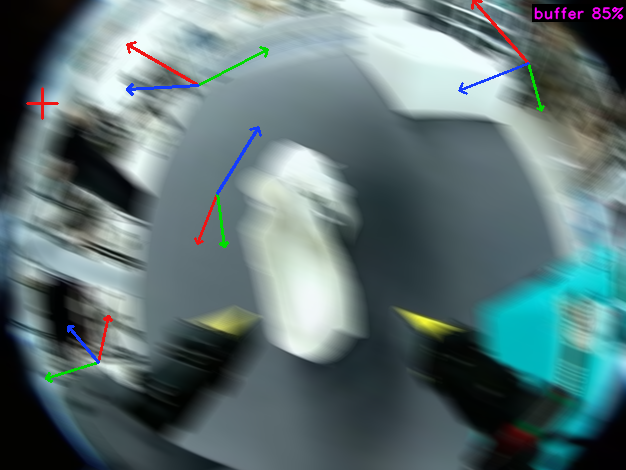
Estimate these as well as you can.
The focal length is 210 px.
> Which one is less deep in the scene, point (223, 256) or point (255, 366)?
Point (255, 366).
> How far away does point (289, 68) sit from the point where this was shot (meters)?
About 0.489 m.
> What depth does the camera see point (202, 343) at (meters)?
About 0.063 m.
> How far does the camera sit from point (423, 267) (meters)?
About 0.258 m.
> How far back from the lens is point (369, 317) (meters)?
About 0.248 m.
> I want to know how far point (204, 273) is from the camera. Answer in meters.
About 0.295 m.
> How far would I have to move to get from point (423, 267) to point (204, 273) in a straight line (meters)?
About 0.337 m.
